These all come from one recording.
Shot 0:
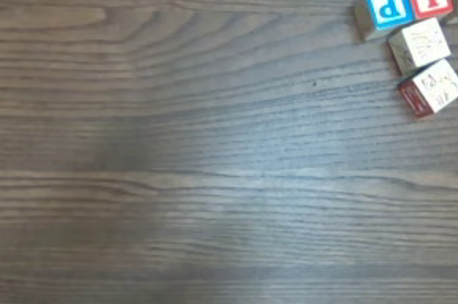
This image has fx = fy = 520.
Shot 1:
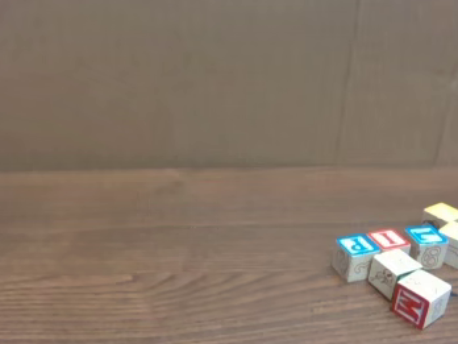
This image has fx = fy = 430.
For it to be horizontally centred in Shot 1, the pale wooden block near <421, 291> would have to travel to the left.
